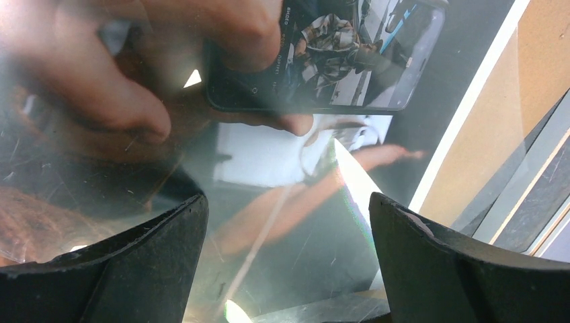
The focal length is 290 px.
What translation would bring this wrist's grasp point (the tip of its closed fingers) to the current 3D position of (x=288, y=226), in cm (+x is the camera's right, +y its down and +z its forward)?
(0.1, 2.5, 4.8)

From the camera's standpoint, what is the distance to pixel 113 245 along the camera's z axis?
0.268 ft

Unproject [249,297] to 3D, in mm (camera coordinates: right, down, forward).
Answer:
(-30, 101, 216)

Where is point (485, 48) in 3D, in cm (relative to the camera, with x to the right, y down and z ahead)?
(13.8, -8.0, 20.2)

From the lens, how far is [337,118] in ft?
0.563

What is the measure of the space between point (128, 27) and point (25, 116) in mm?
48

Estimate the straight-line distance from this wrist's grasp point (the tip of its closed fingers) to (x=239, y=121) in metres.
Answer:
0.045

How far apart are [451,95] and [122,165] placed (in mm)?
215

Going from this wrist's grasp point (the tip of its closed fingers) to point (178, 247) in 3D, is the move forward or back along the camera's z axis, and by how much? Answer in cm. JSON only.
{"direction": "back", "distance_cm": 4.0}

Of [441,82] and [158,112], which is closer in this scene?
[158,112]

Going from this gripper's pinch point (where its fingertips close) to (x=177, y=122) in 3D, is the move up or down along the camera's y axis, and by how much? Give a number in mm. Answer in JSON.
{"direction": "up", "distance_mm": 36}

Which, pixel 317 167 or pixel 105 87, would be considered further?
pixel 317 167

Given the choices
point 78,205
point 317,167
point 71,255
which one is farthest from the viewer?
point 317,167

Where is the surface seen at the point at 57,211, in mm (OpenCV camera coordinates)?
(-99, 21, 122)

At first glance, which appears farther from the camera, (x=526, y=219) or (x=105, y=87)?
(x=526, y=219)

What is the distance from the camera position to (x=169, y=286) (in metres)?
0.101

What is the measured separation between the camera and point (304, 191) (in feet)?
0.611

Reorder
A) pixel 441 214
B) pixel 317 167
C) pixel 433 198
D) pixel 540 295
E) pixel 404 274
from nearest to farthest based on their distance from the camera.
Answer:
pixel 540 295 → pixel 404 274 → pixel 317 167 → pixel 433 198 → pixel 441 214

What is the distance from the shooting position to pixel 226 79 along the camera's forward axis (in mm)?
128

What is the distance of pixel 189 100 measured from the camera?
0.125 meters

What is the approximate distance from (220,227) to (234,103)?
75 millimetres

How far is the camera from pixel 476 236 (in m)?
0.388

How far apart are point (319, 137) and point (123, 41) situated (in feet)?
0.350

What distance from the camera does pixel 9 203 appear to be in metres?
0.113

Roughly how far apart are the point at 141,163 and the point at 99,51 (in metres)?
0.047

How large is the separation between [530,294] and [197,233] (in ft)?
0.388

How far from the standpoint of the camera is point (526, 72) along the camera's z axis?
24.1 cm
